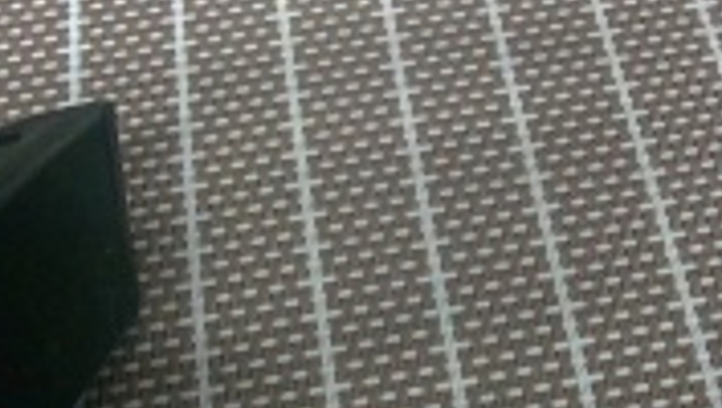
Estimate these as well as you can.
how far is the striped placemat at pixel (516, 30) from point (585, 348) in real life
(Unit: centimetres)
roughly 3.9cm
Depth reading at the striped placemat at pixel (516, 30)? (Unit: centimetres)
Estimated at 10.5cm.
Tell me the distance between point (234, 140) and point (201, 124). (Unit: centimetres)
roughly 0.5cm
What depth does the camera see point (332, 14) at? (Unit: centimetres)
Roughly 10.9cm from the viewpoint.
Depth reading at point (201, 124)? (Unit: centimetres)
Its depth is about 10.6cm.
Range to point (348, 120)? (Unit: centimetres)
I'd say 10.4cm.
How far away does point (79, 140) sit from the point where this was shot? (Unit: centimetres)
Its depth is about 8.2cm.
